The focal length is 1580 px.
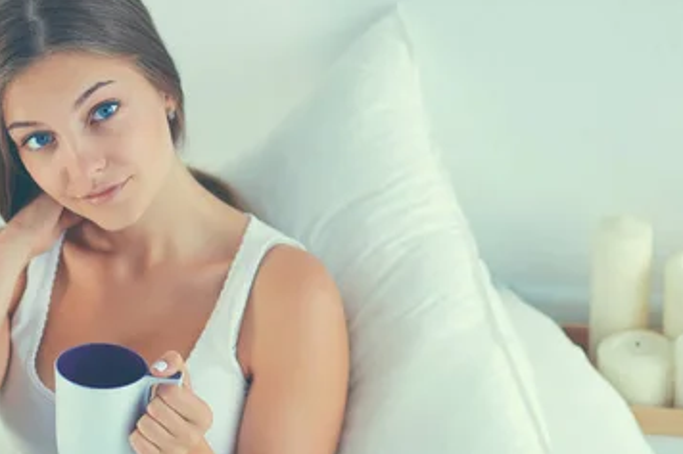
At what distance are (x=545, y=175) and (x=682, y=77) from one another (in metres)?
0.19

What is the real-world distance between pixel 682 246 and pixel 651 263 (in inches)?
1.6

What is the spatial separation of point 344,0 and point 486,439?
62cm

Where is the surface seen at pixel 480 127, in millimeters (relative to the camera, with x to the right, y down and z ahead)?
(157, -113, 1786)

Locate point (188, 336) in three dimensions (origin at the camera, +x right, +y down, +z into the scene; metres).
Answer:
(-0.14, 0.10, 1.44)

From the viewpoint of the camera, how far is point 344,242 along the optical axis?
1.55 meters

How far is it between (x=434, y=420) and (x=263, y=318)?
17cm

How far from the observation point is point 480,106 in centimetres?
178

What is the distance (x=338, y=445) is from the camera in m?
1.42

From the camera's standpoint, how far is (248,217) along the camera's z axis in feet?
4.91

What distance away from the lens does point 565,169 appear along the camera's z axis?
70.3 inches

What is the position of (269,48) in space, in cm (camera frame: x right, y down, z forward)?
(-8, -20, 181)

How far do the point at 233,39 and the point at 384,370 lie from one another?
0.54 m

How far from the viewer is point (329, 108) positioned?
5.41 ft

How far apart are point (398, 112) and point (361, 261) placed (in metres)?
0.20

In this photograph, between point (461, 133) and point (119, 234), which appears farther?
point (461, 133)

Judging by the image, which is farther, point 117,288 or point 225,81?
point 225,81

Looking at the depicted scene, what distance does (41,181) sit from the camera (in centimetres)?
137

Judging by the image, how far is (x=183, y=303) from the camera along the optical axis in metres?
1.46

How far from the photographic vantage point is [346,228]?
1.55 meters

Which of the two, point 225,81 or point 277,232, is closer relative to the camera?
point 277,232
